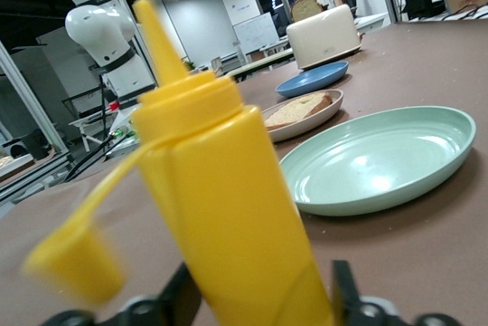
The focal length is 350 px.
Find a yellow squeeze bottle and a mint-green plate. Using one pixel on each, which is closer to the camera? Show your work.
Yellow squeeze bottle: pixel (213, 178), depth ≈ 10.1 cm
Mint-green plate: pixel (372, 163), depth ≈ 36.1 cm
Compare the depths: 10.1 < 36.1
Closer to the camera: yellow squeeze bottle
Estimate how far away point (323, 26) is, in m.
1.156
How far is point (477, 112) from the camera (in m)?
0.392
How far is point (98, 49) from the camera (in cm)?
93.9
